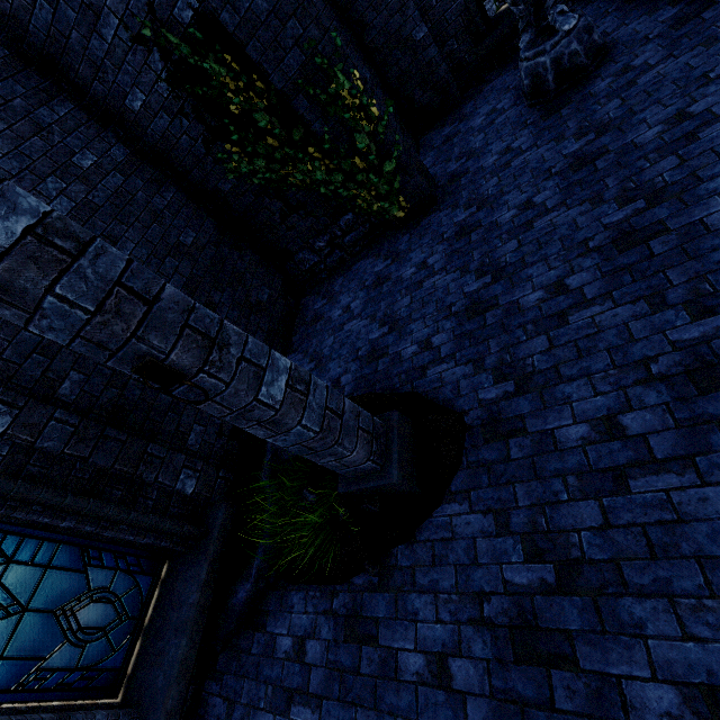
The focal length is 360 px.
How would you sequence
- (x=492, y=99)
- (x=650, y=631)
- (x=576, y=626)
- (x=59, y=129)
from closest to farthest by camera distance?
1. (x=650, y=631)
2. (x=576, y=626)
3. (x=59, y=129)
4. (x=492, y=99)

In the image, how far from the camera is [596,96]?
460cm

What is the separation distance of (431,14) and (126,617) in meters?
10.1

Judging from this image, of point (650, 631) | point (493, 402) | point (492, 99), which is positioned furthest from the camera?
point (492, 99)

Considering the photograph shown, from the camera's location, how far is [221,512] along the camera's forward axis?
172 inches

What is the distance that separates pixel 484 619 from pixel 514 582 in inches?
13.4

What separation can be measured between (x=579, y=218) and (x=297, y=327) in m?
4.85

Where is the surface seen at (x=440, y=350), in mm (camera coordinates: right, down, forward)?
(928, -110, 4152)

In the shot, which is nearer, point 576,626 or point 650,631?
point 650,631

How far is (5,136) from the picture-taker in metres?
4.33

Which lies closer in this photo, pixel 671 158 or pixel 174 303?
pixel 174 303

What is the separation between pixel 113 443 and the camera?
4.02 m

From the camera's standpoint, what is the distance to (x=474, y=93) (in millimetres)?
7074

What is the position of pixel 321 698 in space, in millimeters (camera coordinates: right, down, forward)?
(-326, 2841, 3025)

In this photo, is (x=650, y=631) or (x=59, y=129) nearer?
(x=650, y=631)

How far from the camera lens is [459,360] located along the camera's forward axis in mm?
3889

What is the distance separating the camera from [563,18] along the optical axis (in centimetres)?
472

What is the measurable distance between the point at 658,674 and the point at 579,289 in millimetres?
2778

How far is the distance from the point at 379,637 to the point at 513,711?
3.59 ft

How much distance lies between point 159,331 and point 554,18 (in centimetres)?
643

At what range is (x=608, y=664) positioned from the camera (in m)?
2.04

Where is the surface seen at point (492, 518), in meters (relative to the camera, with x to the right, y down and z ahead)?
(1.05, 1.25, 2.85)

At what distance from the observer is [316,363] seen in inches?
230
